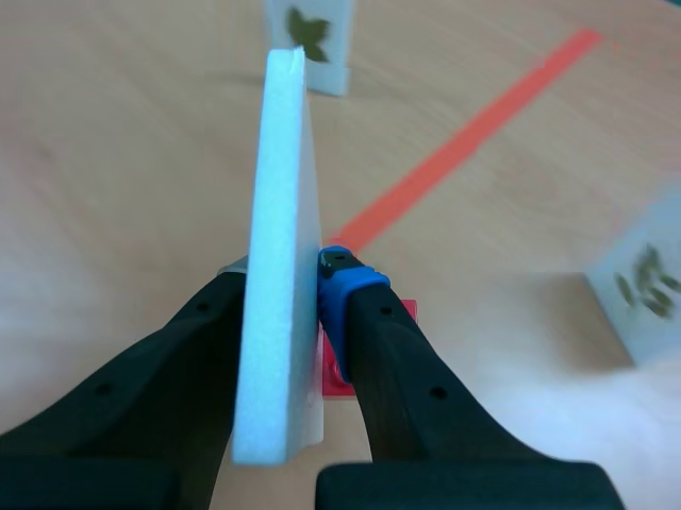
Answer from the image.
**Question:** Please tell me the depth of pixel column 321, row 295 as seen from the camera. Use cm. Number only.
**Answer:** 11.1

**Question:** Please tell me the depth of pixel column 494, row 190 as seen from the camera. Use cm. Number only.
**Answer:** 29.3

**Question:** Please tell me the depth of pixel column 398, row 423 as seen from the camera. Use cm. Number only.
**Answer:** 6.6

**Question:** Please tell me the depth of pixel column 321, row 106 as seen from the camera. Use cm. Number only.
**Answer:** 33.5

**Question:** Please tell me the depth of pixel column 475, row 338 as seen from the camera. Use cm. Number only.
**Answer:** 24.1

